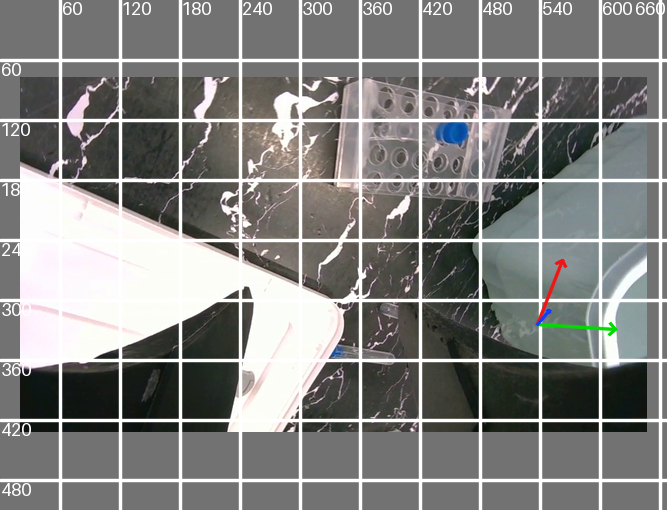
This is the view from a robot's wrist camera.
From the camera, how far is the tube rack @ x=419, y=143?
Roughly 24.0 centimeters.
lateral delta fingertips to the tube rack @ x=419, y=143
Right 7.1 centimeters.
